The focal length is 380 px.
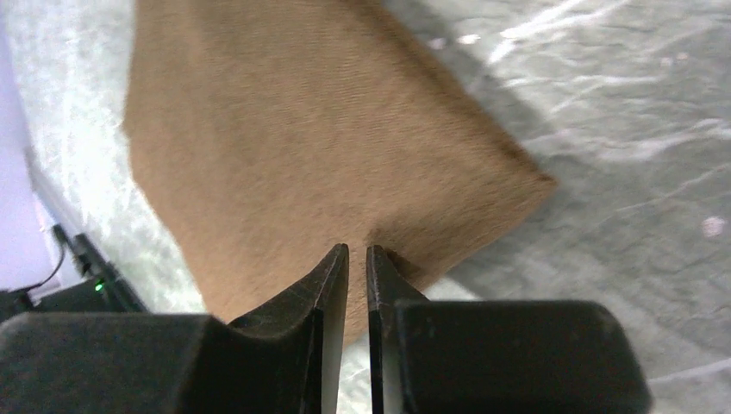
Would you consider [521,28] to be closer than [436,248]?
Yes

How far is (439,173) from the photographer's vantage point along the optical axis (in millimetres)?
131

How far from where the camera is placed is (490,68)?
0.117 metres

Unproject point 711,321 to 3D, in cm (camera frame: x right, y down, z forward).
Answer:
(9.2, 3.1, 10.0)

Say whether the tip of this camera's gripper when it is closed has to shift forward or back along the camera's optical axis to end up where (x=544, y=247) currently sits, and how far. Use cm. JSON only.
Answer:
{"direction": "back", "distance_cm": 2.7}

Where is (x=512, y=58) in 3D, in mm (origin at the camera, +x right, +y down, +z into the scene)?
(42, -44, 112)

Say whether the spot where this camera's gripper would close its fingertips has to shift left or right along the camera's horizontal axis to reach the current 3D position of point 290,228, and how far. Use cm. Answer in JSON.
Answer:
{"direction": "left", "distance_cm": 3.7}

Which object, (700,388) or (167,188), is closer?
(700,388)

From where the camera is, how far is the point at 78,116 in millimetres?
376

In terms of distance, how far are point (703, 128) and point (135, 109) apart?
0.322 metres

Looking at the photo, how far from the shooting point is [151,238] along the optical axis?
341 millimetres

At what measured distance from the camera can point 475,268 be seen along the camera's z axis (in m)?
0.141

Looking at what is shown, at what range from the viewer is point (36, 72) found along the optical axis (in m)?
0.421

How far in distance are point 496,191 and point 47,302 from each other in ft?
1.648

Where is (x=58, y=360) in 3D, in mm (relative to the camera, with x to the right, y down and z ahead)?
(-26, 13, 31)

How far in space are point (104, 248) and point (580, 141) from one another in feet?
1.718

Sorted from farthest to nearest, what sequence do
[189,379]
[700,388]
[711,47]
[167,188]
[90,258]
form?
1. [90,258]
2. [167,188]
3. [700,388]
4. [711,47]
5. [189,379]

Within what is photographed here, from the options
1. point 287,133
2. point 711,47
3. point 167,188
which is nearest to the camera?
point 711,47

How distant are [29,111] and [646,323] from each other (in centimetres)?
68.3

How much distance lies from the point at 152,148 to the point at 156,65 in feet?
0.218

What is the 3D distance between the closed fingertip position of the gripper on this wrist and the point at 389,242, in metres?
0.013

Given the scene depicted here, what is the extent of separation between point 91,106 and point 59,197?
10.86 inches

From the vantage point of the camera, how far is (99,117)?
34.0cm

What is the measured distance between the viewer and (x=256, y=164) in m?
0.197

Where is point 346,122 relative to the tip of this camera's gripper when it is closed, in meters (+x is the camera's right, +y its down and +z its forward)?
(-0.004, -0.052, 0.001)

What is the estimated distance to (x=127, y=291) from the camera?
431 millimetres
